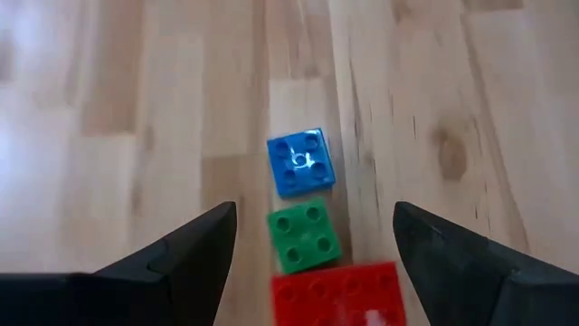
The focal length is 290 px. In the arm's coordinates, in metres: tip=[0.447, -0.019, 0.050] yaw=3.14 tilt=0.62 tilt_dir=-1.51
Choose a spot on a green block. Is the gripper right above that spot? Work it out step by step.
Green block: at (304, 237)
Going straight down, the gripper lands at: (315, 224)
Gap right in the picture ~ -0.006 m
Gap up in the picture ~ -0.006 m
Picture right, in the arm's axes = (cos(yaw), sin(yaw)) = (cos(3.14), sin(3.14)) = (-1.000, 0.002)
Picture up, in the arm's axes = (-sin(yaw), cos(yaw)) = (-0.002, -1.000)
Move = gap right * picture right + gap up * picture up = -0.006 * (-1.000, 0.002) + (-0.006) * (-0.002, -1.000) = (0.006, 0.006) m
Goal = tip + move = (0.447, -0.019) + (0.006, 0.006) = (0.453, -0.013) m
Length of the move = sqrt(0.006**2 + 0.006**2) = 0.008 m
Lined up (within 0.02 m)? 0.008 < 0.02, so yes
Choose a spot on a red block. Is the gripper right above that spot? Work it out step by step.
Red block: at (339, 292)
Going straight down, the gripper lands at: (315, 224)
Gap right in the picture ~ 0.010 m
Gap up in the picture ~ -0.030 m
Picture right, in the arm's axes = (cos(yaw), sin(yaw)) = (cos(3.14), sin(3.14)) = (-1.000, 0.002)
Picture up, in the arm's axes = (-sin(yaw), cos(yaw)) = (-0.002, -1.000)
Move = gap right * picture right + gap up * picture up = 0.010 * (-1.000, 0.002) + (-0.030) * (-0.002, -1.000) = (-0.010, 0.030) m
Goal = tip + move = (0.447, -0.019) + (-0.010, 0.030) = (0.437, 0.011) m
Length of the move = sqrt((-0.010)**2 + 0.030**2) = 0.032 m
Lined up (within 0.02 m)? 0.032 >= 0.02, so no
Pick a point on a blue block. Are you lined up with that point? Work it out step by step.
Blue block: at (301, 162)
Going straight down, the gripper lands at: (315, 224)
Gap right in the picture ~ -0.007 m
Gap up in the picture ~ 0.033 m
Picture right, in the arm's axes = (cos(yaw), sin(yaw)) = (cos(3.14), sin(3.14)) = (-1.000, 0.002)
Picture up, in the arm's axes = (-sin(yaw), cos(yaw)) = (-0.002, -1.000)
Move = gap right * picture right + gap up * picture up = -0.007 * (-1.000, 0.002) + 0.033 * (-0.002, -1.000) = (0.007, -0.033) m
Goal = tip + move = (0.447, -0.019) + (0.007, -0.033) = (0.454, -0.052) m
Length of the move = sqrt(0.007**2 + (-0.033)**2) = 0.034 m
Lined up (within 0.02 m)? 0.034 >= 0.02, so no
